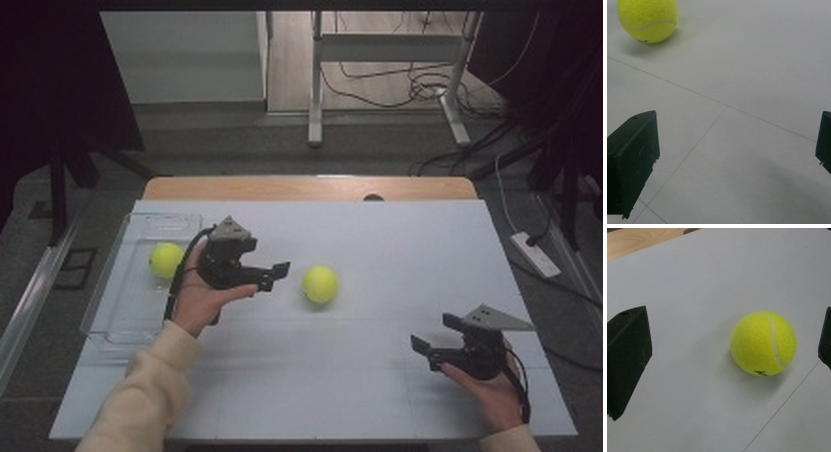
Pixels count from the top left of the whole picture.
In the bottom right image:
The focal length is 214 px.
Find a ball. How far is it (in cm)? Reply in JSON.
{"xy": [764, 342], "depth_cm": 19.0}
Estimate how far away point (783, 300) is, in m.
0.313
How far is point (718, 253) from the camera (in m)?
0.354
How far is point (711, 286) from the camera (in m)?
0.306
